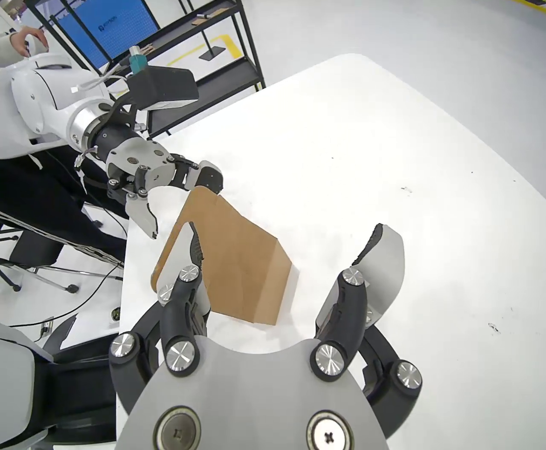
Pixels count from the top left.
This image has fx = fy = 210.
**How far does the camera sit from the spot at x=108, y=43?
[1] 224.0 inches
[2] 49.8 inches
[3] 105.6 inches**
3

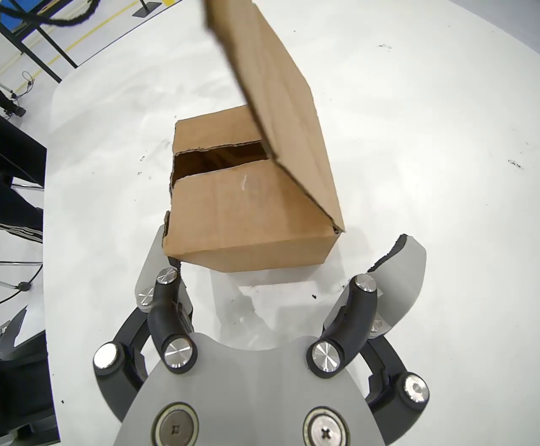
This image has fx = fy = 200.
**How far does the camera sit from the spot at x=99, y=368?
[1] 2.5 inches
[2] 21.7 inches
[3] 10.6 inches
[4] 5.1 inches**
1

